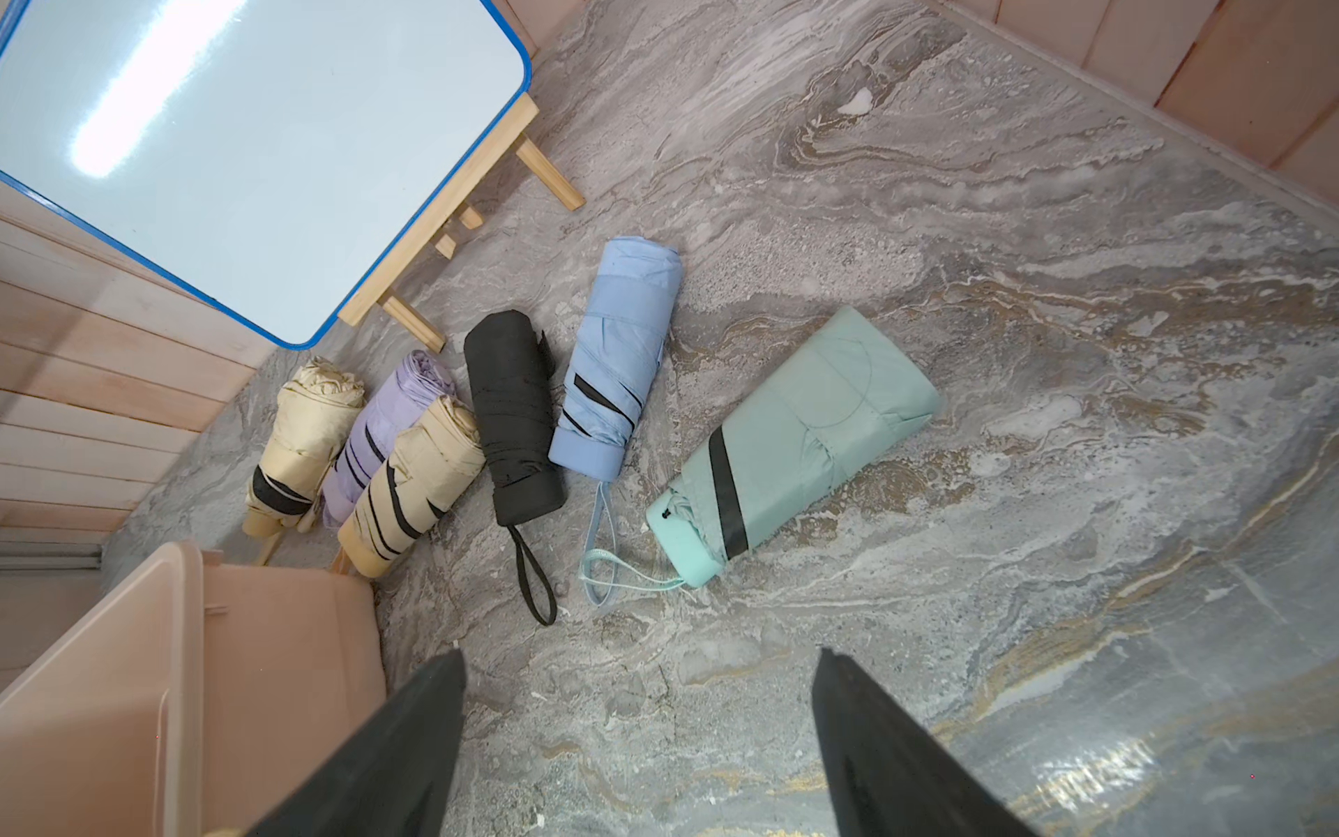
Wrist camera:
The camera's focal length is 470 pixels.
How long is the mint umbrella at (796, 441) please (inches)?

6.4 inches

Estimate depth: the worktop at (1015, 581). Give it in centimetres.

22.4 centimetres

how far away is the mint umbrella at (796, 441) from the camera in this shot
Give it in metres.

0.247 metres

